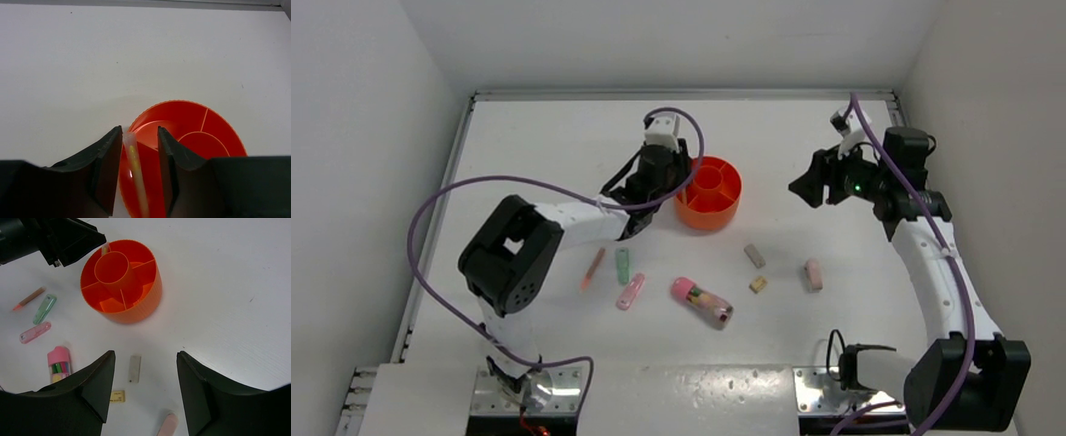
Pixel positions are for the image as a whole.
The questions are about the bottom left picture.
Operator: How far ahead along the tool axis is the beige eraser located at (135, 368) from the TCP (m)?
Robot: 0.095 metres
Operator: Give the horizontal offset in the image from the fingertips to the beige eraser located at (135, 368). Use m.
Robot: 0.024 metres left
